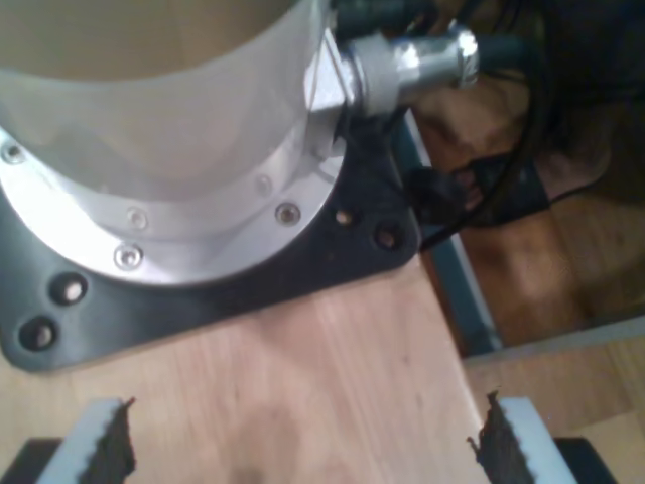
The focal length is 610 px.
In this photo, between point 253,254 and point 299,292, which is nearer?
point 253,254

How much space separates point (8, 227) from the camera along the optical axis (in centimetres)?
20.7

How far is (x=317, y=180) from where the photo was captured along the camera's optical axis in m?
0.201

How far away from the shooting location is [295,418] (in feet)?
0.686

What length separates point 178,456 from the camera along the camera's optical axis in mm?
202

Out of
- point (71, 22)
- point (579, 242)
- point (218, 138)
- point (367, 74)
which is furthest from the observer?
point (579, 242)

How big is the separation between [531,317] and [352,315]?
81.8 centimetres

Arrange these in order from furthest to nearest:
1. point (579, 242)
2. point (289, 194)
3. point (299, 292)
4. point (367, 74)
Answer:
point (579, 242), point (299, 292), point (367, 74), point (289, 194)

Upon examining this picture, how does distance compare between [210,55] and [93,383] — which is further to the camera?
[93,383]

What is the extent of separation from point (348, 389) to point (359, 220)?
2.36 inches

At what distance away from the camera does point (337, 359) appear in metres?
0.216

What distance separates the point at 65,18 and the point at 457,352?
0.181 metres

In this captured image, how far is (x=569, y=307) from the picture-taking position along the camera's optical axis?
3.218ft

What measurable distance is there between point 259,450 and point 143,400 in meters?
0.042

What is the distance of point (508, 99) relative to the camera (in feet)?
3.552

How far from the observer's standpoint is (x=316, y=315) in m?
0.219

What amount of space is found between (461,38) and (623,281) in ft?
3.004

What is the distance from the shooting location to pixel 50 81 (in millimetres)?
83

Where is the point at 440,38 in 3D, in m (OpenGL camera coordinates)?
(0.039, 0.069, -0.205)

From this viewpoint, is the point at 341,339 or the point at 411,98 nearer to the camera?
the point at 411,98

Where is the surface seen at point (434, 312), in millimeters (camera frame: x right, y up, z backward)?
(40, -24, -224)

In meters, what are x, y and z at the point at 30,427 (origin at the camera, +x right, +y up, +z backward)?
(-0.094, -0.058, -0.200)
